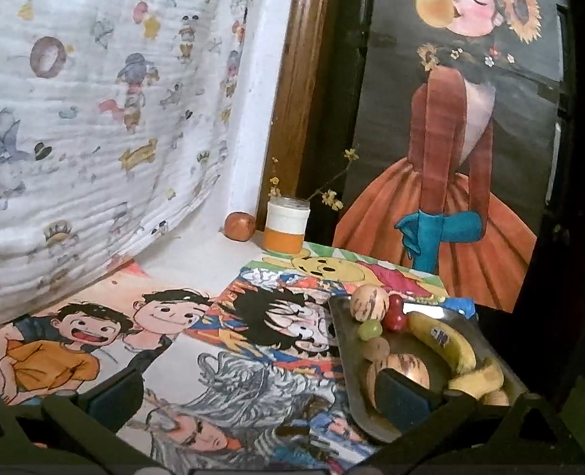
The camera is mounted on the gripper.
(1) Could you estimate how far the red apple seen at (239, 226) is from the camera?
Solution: about 713 mm
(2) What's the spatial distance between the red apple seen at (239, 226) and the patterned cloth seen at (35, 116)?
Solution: about 516 mm
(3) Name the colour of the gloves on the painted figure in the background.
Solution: Blue.
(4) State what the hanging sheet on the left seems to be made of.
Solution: Thin fabric.
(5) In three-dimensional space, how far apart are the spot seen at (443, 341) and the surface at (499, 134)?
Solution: about 753 mm
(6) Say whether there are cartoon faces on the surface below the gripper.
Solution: Yes, there are cartoon faces on the surface.
